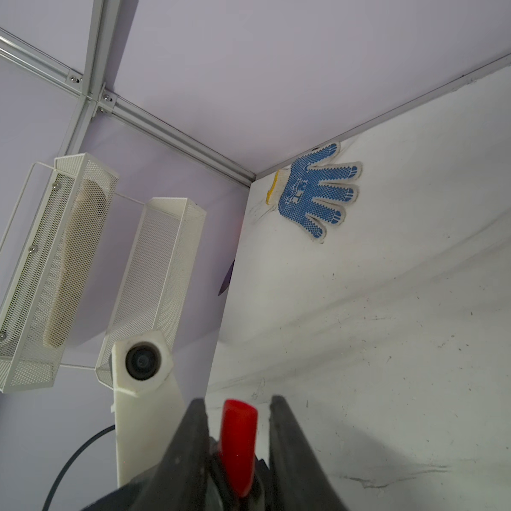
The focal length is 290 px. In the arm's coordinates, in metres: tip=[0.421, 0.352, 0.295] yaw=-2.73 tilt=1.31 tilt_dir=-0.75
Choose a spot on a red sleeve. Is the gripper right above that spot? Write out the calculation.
Red sleeve: pixel (240, 441)
Spot straight below the gripper: (235, 412)
Error right in the picture ≈ 0.005 m
Error up in the picture ≈ -0.009 m
Picture right, in the arm's axes = (cos(yaw), sin(yaw)) = (cos(-2.73), sin(-2.73)) = (-0.916, -0.400)
Picture up, in the arm's axes = (-sin(yaw), cos(yaw)) = (0.400, -0.916)
Move = error right × picture right + error up × picture up = 0.005 × (-0.916, -0.400) + (-0.009) × (0.400, -0.916) = (-0.008, 0.006) m
New position = tip + move = (0.421, 0.352) + (-0.008, 0.006) = (0.413, 0.358) m
Length of the move = √((-0.008)² + 0.006²) = 0.010 m
Lined up (within 0.02 m)? 0.010 < 0.02, so yes
